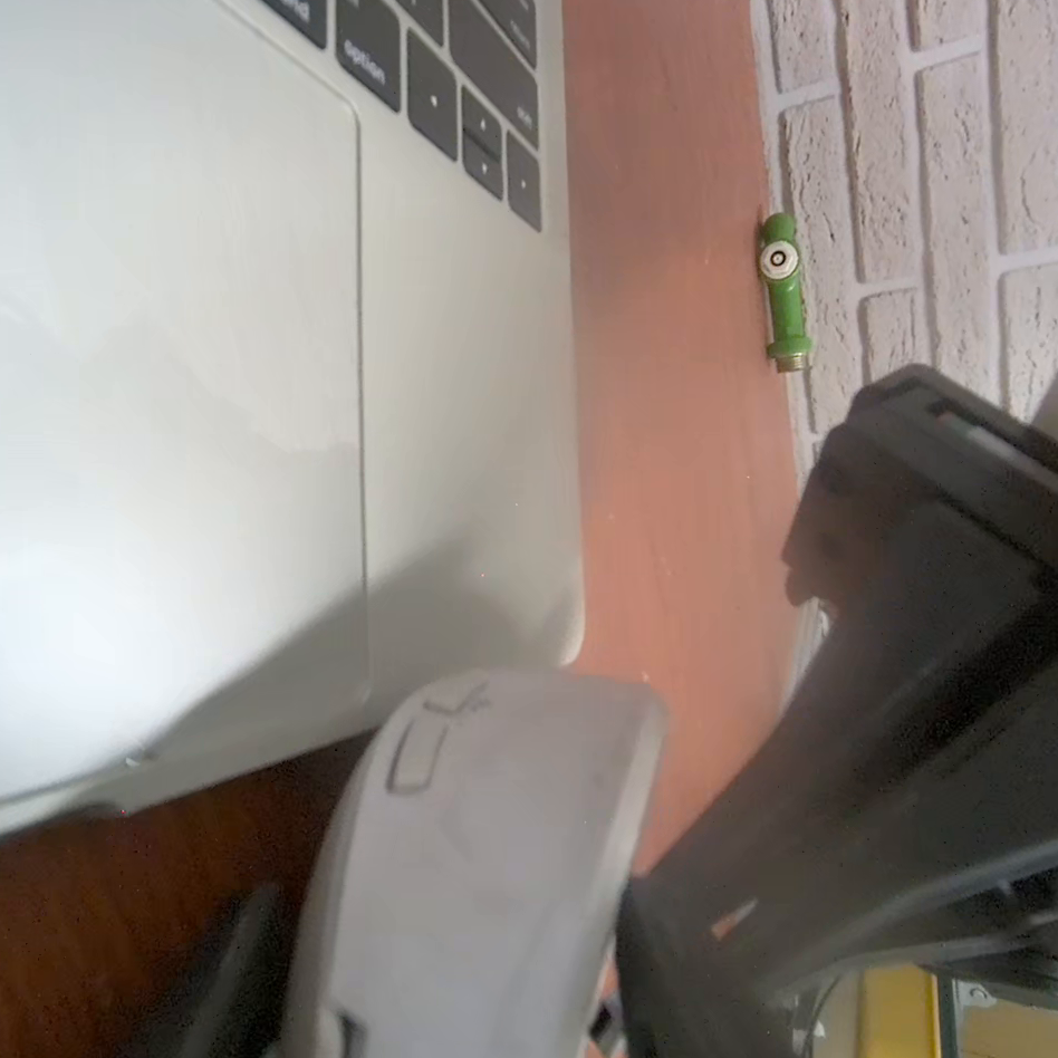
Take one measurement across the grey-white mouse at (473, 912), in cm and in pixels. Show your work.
Physical size ≈ 3.3 cm
Endpoints: (313, 873), (612, 947)
Size in pixels = sqrt((612 - 313)^2 + (947 - 873)^2) = 308 px
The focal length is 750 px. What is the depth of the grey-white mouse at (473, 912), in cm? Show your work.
Distance from the camera = focal length * physical size / size in pixels = 750 * 3.3 / 308 = 8.0 cm
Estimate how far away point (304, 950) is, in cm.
8.1
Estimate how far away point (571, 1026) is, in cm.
7.5
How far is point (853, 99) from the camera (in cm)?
55.4
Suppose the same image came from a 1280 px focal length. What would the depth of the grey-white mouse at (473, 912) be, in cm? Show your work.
Distance from the camera = focal length * physical size / size in pixels = 1280 * 3.3 / 308 = 13.7 cm
